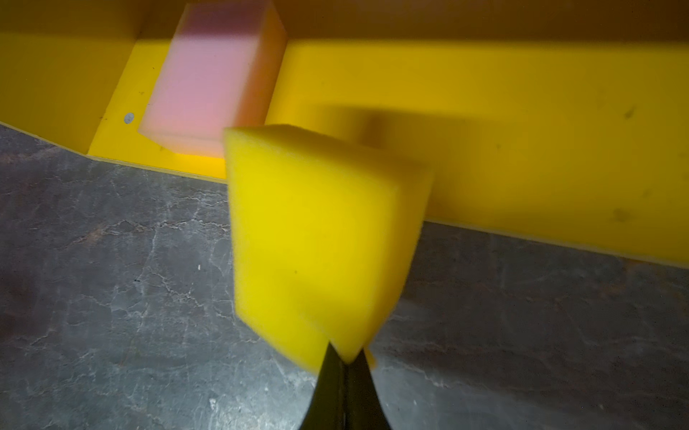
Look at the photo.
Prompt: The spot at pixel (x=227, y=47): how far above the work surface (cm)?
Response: ~4.3 cm

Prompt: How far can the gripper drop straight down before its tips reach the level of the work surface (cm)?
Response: ~5.2 cm

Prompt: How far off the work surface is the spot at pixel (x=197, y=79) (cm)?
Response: ~4.3 cm

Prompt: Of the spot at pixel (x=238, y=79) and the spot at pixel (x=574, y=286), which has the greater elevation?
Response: The spot at pixel (x=238, y=79)

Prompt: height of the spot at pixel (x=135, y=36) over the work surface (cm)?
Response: ~1.5 cm

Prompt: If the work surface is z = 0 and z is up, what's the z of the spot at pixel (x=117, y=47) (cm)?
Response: ~2.4 cm

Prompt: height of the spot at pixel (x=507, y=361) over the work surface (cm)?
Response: ~0.0 cm

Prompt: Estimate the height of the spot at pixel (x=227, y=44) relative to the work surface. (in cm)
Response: ~4.3 cm

